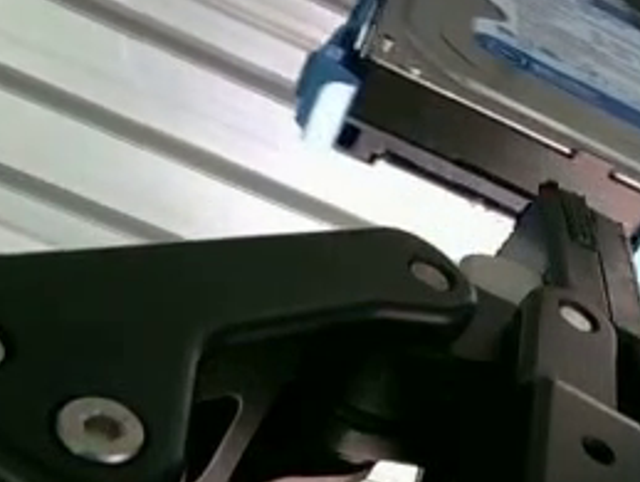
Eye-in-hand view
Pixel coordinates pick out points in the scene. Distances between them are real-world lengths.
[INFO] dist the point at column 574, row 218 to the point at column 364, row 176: 229 millimetres
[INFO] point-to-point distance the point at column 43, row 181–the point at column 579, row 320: 314 millimetres
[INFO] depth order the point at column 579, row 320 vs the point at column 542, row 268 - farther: the point at column 542, row 268
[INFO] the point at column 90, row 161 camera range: 394 millimetres
